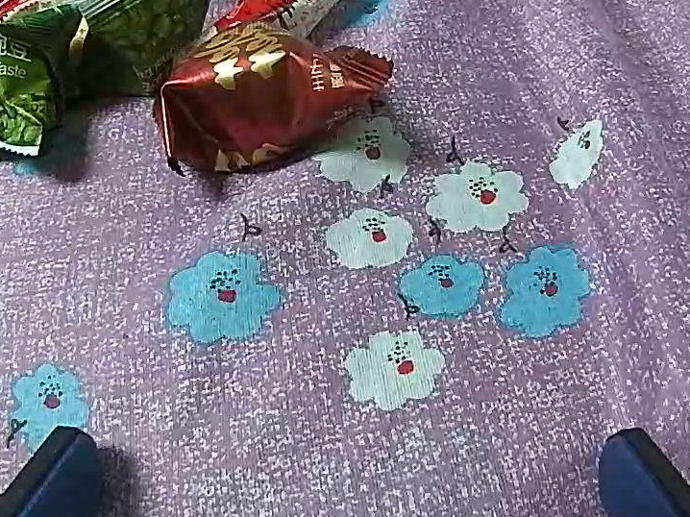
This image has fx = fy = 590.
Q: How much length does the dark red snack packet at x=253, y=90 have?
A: 59 mm.
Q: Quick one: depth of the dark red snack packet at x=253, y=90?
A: 139 mm.
